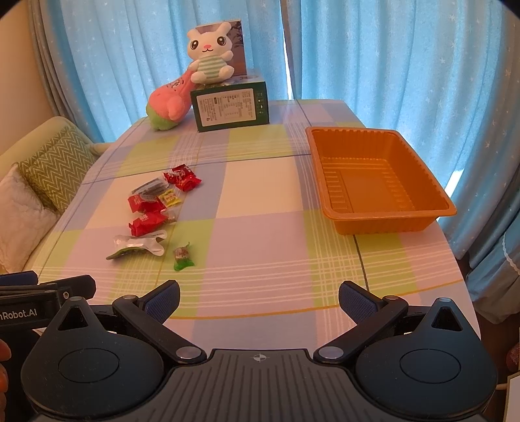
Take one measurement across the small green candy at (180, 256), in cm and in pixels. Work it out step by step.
True size ≈ 3.2 cm
Endpoints: (178, 247), (184, 268)
Apparent size = sqrt((184 - 178)^2 + (268 - 247)^2) = 22 px
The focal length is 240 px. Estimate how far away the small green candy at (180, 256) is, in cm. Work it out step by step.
Distance from the camera = focal length * true size / apparent size = 240 * 3.2 / 22 = 34.9 cm
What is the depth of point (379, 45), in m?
0.603
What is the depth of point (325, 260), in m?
0.328
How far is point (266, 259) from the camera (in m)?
0.340
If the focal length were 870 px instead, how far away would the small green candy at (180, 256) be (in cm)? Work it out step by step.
Distance from the camera = focal length * true size / apparent size = 870 * 3.2 / 22 = 126.5 cm
